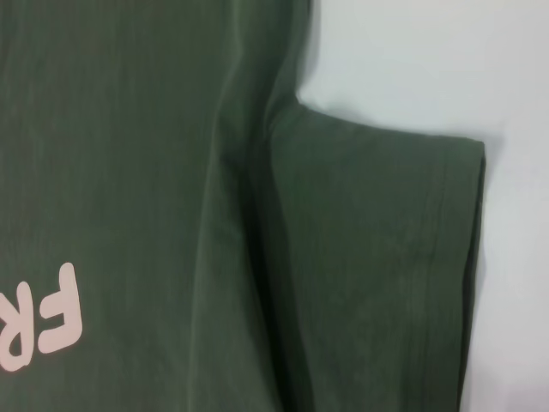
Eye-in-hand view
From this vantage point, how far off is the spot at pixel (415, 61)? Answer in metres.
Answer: 0.228 metres
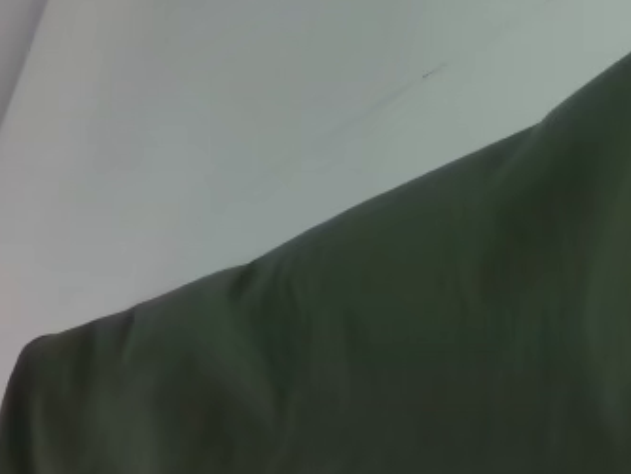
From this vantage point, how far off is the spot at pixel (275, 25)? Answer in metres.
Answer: 0.615 metres
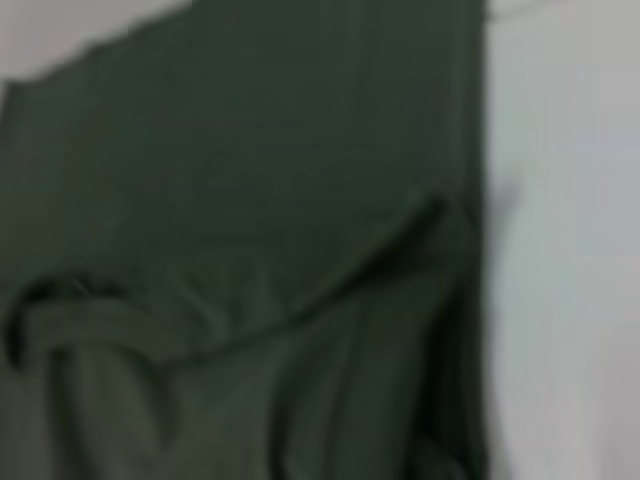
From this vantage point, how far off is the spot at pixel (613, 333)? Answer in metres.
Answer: 0.238 metres
